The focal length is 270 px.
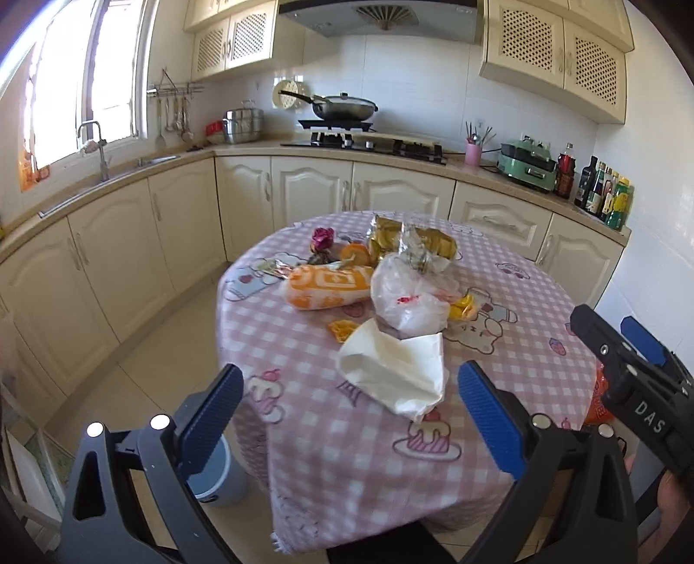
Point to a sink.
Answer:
(109,174)

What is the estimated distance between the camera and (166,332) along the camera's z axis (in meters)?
1.135

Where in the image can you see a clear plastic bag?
[406,300]

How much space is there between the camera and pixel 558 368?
238 mm

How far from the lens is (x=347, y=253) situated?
0.355 meters

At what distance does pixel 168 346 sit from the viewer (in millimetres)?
1065

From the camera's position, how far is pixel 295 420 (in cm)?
19.4

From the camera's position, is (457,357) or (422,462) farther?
(457,357)

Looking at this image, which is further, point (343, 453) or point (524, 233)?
point (524, 233)

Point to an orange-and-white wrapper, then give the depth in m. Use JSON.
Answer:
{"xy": [328, 287], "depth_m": 0.282}

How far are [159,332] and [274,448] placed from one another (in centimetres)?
131.5

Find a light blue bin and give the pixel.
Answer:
[217, 477]

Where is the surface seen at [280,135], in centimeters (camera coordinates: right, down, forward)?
(-47.1, -104.7, 155.9)

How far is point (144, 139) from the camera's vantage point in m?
1.131

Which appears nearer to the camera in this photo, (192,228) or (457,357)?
(457,357)

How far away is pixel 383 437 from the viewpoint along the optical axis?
7.31 inches

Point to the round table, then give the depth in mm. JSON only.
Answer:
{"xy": [330, 451], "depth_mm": 175}

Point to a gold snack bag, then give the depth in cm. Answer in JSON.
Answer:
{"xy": [437, 243], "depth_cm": 35.2}

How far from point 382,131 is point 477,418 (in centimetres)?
158.7

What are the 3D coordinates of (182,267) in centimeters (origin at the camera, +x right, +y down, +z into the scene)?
(-90.8, -11.5, 124.9)

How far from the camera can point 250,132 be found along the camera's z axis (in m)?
1.420

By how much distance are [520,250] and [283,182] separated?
1.067 meters

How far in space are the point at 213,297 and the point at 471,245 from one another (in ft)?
4.517
